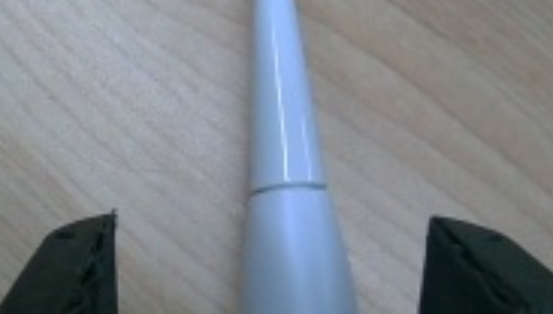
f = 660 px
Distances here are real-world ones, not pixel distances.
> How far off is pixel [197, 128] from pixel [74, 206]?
approx 3.3 centimetres
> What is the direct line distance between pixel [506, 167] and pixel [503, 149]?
Looks like 0.4 centimetres.
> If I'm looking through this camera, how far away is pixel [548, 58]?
I'd estimate 16.1 centimetres.
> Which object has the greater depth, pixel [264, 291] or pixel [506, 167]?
Pixel [506, 167], it's more distant.
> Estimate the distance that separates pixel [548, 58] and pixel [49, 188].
Close to 11.8 centimetres.
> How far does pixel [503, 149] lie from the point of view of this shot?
Around 15.5 centimetres.
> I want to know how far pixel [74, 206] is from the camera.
The depth is 14.1 centimetres.
